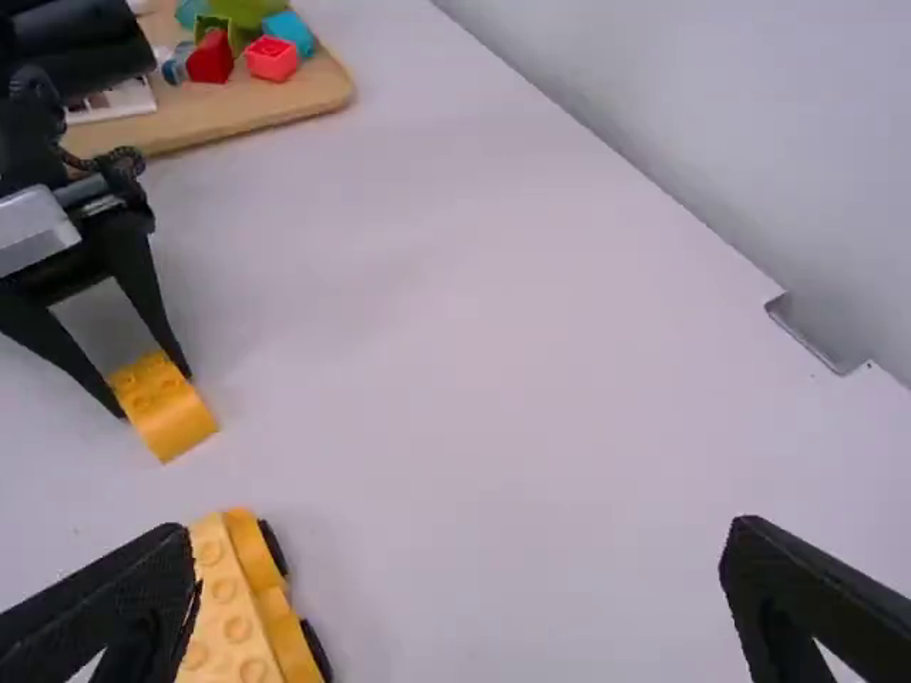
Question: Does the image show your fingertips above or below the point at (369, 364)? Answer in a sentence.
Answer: The fingertips appear below the point at (369, 364) in the image.

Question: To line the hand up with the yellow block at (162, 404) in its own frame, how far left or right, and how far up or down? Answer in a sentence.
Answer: It's 148 mm left and 73 mm down in the gripper's frame.

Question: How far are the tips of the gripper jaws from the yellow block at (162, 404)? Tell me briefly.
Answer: 234 mm away.

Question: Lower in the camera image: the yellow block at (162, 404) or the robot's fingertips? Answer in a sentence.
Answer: In the camera image, the robot's fingertips appear lower than the yellow block at (162, 404).

